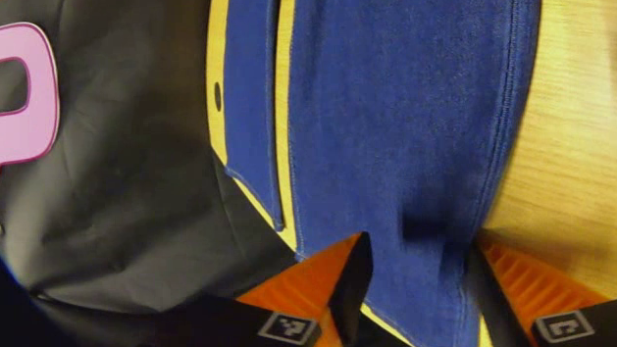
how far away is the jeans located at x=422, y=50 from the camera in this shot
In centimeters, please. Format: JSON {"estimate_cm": 12.6}
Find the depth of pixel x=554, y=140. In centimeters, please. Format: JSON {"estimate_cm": 8.6}
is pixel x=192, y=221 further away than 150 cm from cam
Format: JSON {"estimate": false}
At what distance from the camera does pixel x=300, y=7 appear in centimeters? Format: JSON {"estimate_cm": 21.5}
